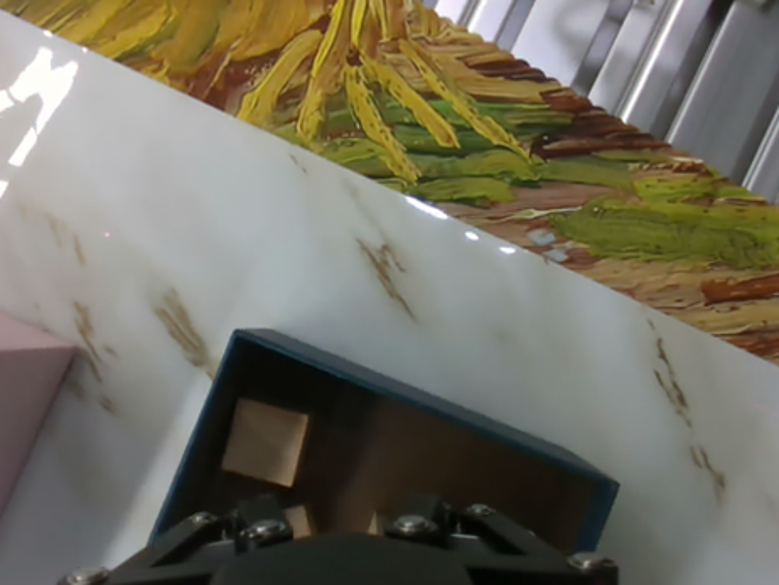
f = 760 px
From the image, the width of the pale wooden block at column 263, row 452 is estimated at 0.030 metres.
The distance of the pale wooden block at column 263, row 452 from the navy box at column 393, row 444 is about 0.061 metres.
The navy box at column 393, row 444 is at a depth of 0.339 metres.
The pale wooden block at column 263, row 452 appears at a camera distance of 0.313 metres.
